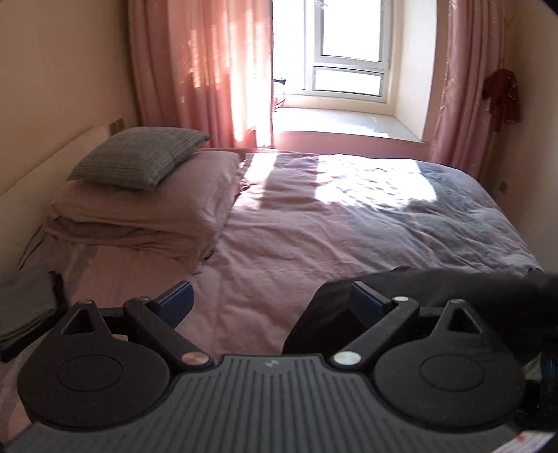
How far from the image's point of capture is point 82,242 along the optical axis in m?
0.766

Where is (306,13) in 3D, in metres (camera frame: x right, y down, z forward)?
(0.296, -1.758, 1.670)

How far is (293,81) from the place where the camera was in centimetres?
207.9

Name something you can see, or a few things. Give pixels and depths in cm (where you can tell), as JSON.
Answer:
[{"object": "grey pillow", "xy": [140, 156], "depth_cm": 70.2}, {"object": "dark pants", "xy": [452, 289]}, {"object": "bright window", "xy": [348, 52]}, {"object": "pink pillow", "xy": [149, 208], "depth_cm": 73.5}]

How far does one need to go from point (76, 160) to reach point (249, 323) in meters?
1.148

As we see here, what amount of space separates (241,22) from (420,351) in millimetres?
1746

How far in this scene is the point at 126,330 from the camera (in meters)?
0.083

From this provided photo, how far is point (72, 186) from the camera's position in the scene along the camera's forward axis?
79.0cm

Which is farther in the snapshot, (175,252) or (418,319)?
(175,252)

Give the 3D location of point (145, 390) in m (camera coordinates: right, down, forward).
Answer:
(-0.029, 0.039, 0.046)

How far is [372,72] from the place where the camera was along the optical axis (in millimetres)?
2059

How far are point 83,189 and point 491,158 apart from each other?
257.8 centimetres

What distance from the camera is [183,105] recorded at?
148.5 cm

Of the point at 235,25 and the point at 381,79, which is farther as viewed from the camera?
the point at 381,79

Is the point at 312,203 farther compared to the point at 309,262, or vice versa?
the point at 312,203

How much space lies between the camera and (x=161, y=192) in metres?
0.747

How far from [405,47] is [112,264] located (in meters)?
2.599

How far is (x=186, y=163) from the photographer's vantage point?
84.2 centimetres
